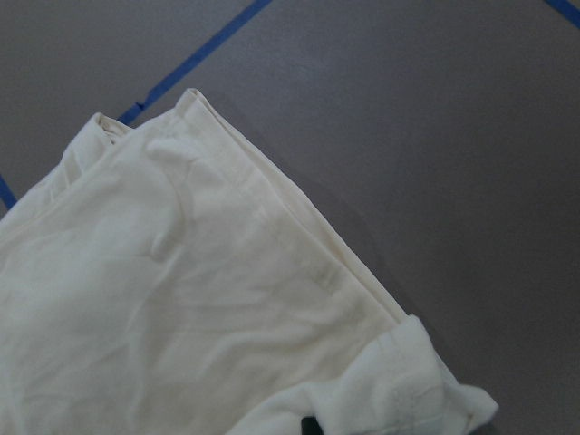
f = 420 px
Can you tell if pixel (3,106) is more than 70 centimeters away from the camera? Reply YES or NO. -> NO
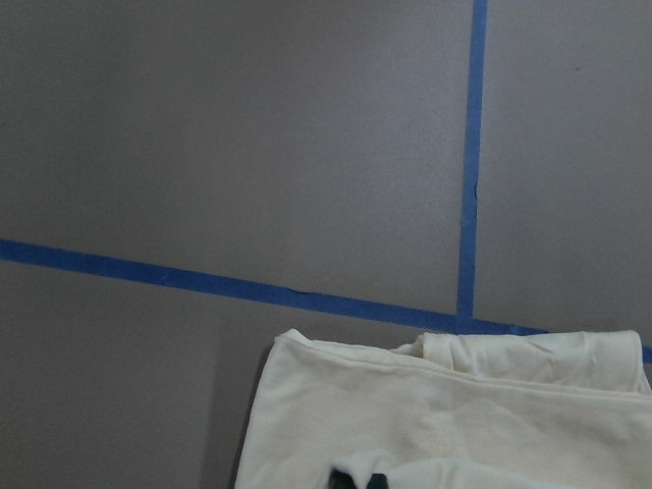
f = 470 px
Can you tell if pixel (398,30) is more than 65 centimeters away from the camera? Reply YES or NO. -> NO
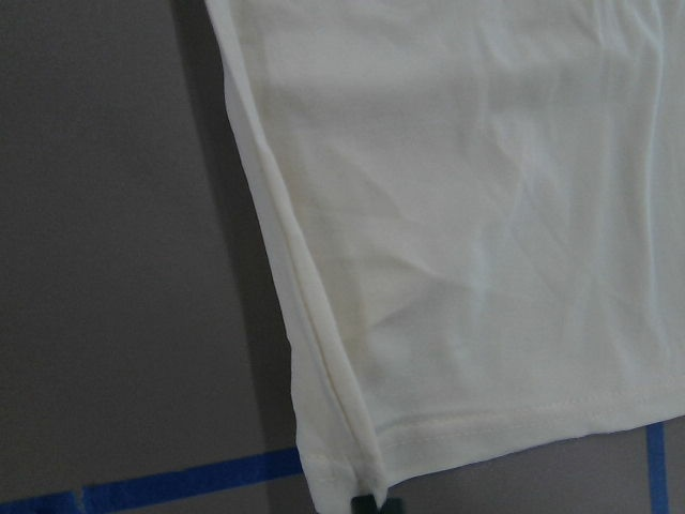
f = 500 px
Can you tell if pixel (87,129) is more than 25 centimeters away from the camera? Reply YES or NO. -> NO
